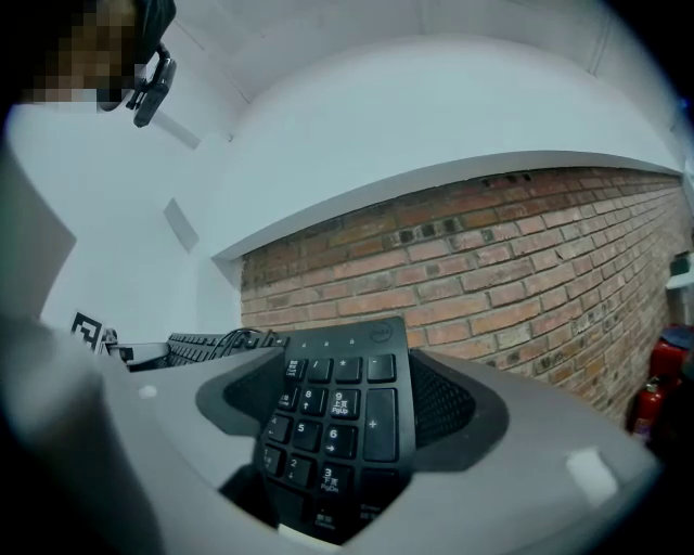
Q: Give the depth of the spot at pixel (288, 175) relative to the camera. Tell me briefly.
A: 45.7 cm from the camera.
Q: Tell me how far it is between the spot at pixel (265, 325) and the spot at pixel (418, 315). Tell me briefly.
A: roughly 54.9 cm
Q: What's the distance to the spot at pixel (265, 325) from the camera position? Tell me briefly.
A: Around 59.1 cm.
